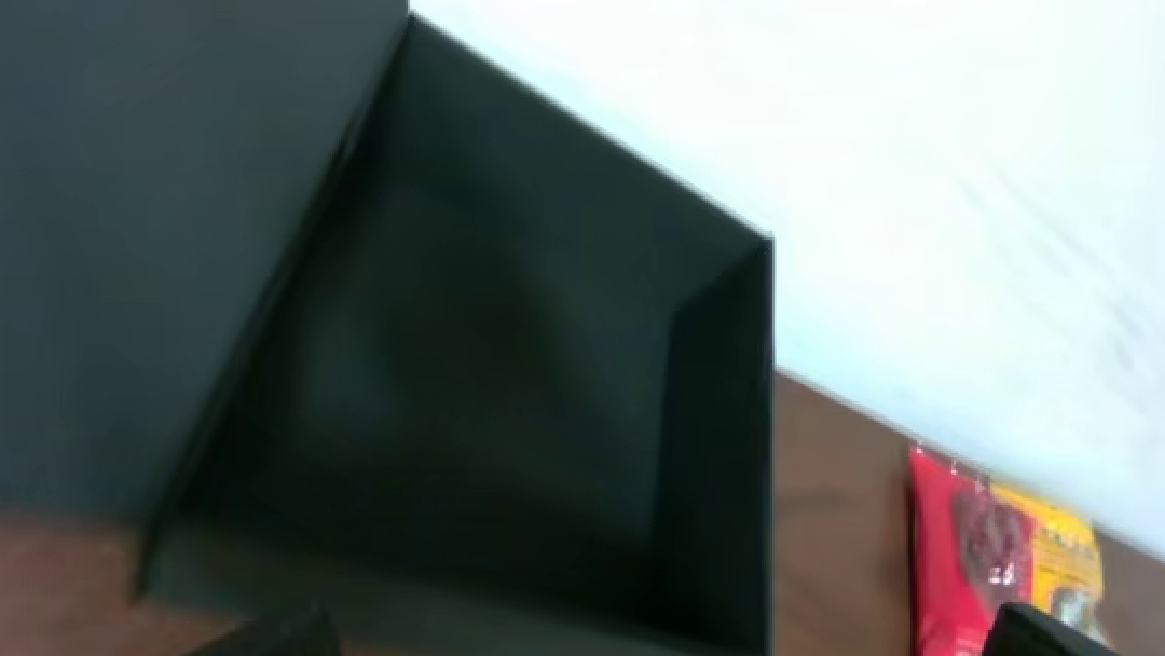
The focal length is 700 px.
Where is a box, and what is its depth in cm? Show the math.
Location: (473, 471)
Edge pixels: (431, 653), (668, 178)
Size in the image = √((668 − 431)² + (653 − 178)²) = 531 px
Actual size ≈ 21.2 cm
Depth = focal length × actual size ÷ size in the image = 700 × 21.2 ÷ 531 = 27.9 cm
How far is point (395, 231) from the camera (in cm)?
30.3
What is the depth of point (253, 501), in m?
0.229
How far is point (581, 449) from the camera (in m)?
0.318
